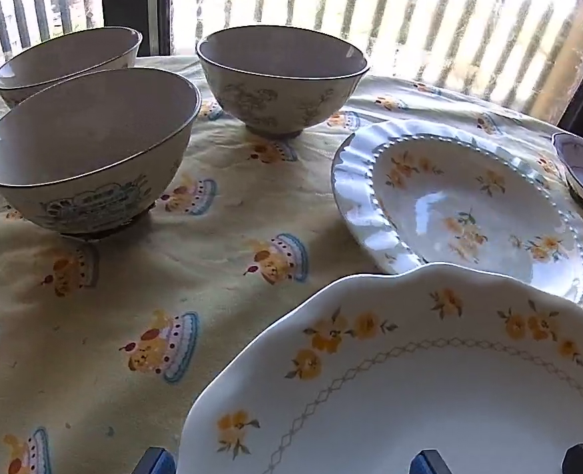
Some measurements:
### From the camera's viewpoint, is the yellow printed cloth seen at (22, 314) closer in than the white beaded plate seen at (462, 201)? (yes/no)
yes

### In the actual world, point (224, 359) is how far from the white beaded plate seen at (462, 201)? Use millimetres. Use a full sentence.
In the real scene, point (224, 359) and the white beaded plate seen at (462, 201) are separated by 208 mm, point to point.

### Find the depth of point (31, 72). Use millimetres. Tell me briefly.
The z-distance from the camera to point (31, 72) is 291 mm.

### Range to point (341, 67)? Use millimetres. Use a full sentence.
From the viewpoint of this photo, point (341, 67) is 313 mm away.

